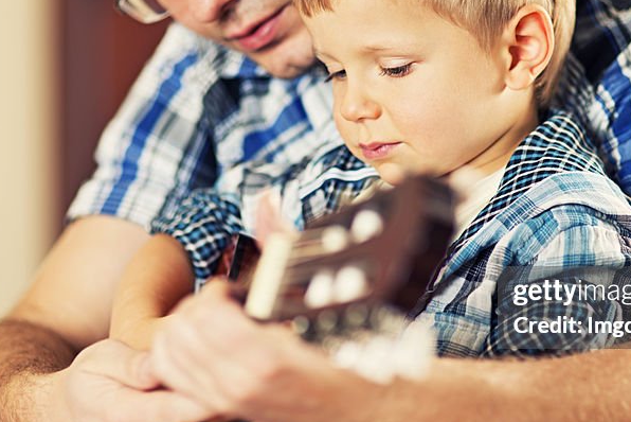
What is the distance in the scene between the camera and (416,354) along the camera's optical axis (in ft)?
1.80

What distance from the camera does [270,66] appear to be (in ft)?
3.44

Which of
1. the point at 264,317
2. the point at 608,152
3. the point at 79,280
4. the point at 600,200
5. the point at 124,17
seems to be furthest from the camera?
the point at 124,17

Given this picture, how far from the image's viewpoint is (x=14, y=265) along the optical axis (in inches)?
98.3

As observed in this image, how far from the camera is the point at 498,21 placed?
2.50ft

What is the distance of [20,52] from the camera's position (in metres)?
2.48

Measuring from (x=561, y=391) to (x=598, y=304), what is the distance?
0.23ft

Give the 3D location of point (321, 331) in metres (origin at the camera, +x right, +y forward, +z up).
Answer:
(0.00, 0.51, -0.06)

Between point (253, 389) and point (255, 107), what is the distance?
2.18 feet

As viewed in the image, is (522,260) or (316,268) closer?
(316,268)

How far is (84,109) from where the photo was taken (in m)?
2.49

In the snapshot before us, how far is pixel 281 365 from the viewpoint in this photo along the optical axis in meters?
0.48

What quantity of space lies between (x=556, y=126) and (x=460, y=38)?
4.3 inches

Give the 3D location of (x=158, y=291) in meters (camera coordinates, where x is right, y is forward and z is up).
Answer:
(-0.14, 0.94, -0.07)

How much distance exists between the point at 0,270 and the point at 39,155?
283mm

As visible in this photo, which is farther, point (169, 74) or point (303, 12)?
point (169, 74)

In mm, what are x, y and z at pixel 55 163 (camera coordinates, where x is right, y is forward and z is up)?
(-607, 2502, 111)

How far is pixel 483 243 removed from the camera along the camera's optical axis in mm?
737

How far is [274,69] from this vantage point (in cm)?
105

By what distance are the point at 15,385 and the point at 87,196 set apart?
0.30m

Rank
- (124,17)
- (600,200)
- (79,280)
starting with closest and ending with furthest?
(600,200) → (79,280) → (124,17)

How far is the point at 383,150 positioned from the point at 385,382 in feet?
0.94
